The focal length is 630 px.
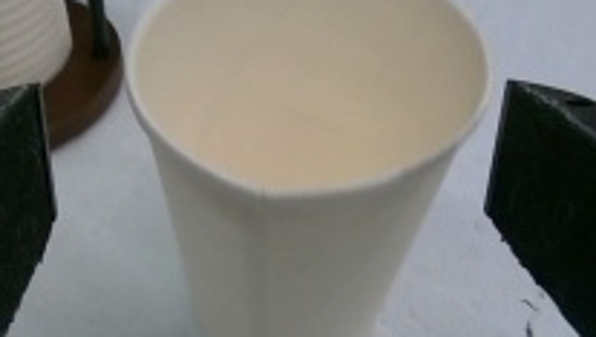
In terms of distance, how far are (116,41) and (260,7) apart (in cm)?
12.5

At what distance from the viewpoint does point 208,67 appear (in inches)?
5.77

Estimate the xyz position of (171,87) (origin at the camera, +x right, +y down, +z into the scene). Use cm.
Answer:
(-2.8, -1.8, 13.8)

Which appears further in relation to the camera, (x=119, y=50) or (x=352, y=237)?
(x=119, y=50)

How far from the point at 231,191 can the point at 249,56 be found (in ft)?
0.176

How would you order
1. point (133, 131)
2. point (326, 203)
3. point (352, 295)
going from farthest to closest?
point (133, 131) > point (352, 295) > point (326, 203)

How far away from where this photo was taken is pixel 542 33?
299 mm

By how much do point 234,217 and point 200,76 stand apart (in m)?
0.044

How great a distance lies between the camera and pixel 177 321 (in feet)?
0.590

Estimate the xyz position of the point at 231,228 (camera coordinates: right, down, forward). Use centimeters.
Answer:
(-1.3, 1.1, 11.9)

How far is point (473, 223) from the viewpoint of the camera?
8.51 inches

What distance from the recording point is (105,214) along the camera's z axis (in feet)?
0.670

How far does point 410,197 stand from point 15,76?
163mm

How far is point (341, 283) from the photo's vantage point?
134 mm

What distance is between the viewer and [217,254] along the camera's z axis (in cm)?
13.1

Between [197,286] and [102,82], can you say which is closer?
[197,286]

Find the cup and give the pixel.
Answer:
(303, 168)

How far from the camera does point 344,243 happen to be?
12.1 centimetres
